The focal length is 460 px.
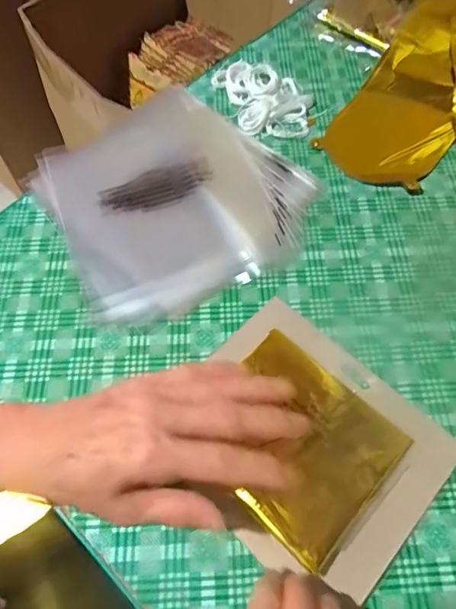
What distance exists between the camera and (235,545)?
324mm

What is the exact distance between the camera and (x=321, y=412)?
1.174ft

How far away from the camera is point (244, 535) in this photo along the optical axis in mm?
326

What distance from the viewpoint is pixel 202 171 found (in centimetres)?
46.9

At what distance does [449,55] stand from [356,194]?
220 millimetres

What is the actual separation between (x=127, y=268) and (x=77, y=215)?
0.277ft

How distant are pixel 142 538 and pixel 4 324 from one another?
0.701 feet

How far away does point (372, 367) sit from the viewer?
38.6cm

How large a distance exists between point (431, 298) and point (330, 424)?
0.157m

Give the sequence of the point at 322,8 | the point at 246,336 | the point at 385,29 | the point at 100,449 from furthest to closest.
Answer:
the point at 322,8 → the point at 385,29 → the point at 246,336 → the point at 100,449

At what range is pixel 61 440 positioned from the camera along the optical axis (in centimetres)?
27.3

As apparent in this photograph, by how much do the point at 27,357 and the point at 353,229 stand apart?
0.321 metres

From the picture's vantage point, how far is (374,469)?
13.41 inches

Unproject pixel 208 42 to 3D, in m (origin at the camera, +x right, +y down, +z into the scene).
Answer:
(-0.044, -0.588, 1.039)

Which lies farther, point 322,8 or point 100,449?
point 322,8

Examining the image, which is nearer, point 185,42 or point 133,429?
point 133,429

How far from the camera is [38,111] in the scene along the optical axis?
4.624ft

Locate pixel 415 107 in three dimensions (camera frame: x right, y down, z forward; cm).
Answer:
(20.9, -21.9, 51.4)

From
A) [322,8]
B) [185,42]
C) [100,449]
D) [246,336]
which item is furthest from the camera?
[185,42]

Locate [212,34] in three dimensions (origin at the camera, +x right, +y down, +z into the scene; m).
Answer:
(-0.035, -0.605, 1.040)

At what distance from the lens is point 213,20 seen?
1084 millimetres

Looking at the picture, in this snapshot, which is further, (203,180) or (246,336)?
(203,180)

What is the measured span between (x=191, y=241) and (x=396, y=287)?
0.193m
